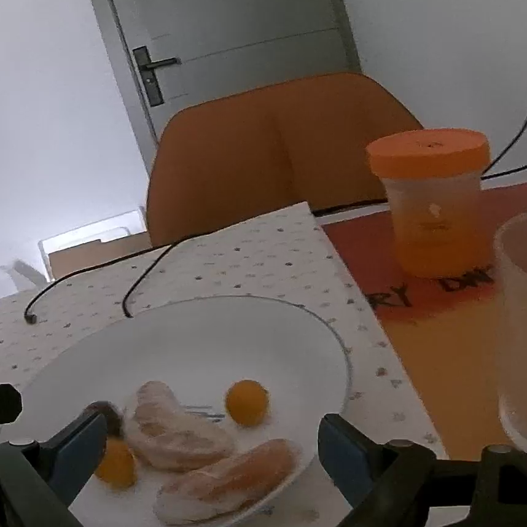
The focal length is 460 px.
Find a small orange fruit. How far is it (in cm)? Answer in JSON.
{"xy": [245, 402], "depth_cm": 24.0}
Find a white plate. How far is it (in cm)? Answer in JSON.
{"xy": [198, 346], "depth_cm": 31.1}
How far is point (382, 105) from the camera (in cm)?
63.8
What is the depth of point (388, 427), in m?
0.217
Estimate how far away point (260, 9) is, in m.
1.379
